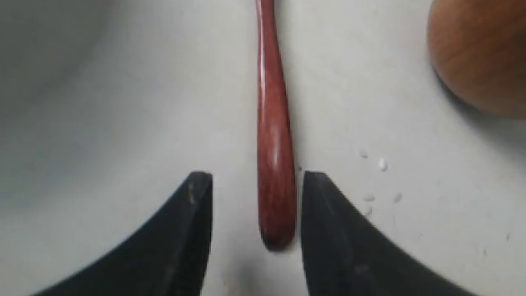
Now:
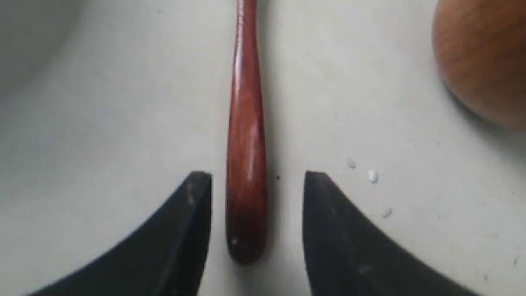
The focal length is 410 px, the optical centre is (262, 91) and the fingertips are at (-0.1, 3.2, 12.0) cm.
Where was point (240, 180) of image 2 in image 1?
[271, 171]
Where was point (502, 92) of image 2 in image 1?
[496, 81]
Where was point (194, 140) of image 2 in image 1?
[223, 136]
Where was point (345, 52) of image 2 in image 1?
[351, 51]
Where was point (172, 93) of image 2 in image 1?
[200, 92]
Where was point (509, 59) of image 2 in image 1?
[504, 51]
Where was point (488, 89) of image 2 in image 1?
[482, 81]
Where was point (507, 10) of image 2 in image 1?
[502, 6]
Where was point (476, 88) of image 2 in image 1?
[471, 81]
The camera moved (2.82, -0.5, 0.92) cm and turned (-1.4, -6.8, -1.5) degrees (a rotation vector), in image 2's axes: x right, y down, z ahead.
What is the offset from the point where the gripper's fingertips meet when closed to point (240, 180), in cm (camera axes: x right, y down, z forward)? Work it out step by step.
In image 1: (271, 171)
Lens distortion: small
Without the rotation = (271, 171) rotated by (1.4, 6.8, 1.5) degrees = (318, 162)
Shift in x = 318 − 240 = 78 px
Pixels from centre = 318 − 262 = 56 px
Depth = (focal length × move right − pixels from centre × move ahead) ÷ shift = (410 × 2.82 − 56 × 0.92) ÷ 78 = (1156.2 − 51.52) ÷ 78 = 1104.68 ÷ 78 = 14.2 cm
Right of the camera = (x − centre x) × depth ÷ focal length = (240 − 262) × 14.2 ÷ 410 = -0.8 cm
Down from the camera = (y − centre y) × depth ÷ focal length = (180 − 91) × 14.2 ÷ 410 = 3.1 cm
From the fingertips = (right, down, depth) − fingertips = (-0.8, 3.1, 14.2) − (-0.1, 3.2, 12.0) = (-0.7, -0.1, 2.2) cm
Is that point where the fingertips would close? no
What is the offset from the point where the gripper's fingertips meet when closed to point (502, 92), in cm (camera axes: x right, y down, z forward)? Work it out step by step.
In image 1: (496, 81)
Lens distortion: small
Without the rotation = (496, 81) rotated by (1.4, 6.8, 1.5) degrees = (566, 77)
Shift in x = 566 − 502 = 64 px
Pixels from centre = 566 − 262 = 304 px
Depth = (focal length × move right − pixels from centre × move ahead) ÷ shift = (410 × 2.82 − 304 × 0.92) ÷ 64 = (1156.2 − 279.68) ÷ 64 = 876.52 ÷ 64 = 13.7 cm
Right of the camera = (x − centre x) × depth ÷ focal length = (502 − 262) × 13.7 ÷ 410 = 8.0 cm
Down from the camera = (y − centre y) × depth ÷ focal length = (92 − 91) × 13.7 ÷ 410 = 0.0 cm
From the fingertips = (right, down, depth) − fingertips = (8.0, 0.0, 13.7) − (-0.1, 3.2, 12.0) = (8.1, -3.2, 1.7) cm
Is that point where the fingertips would close? no
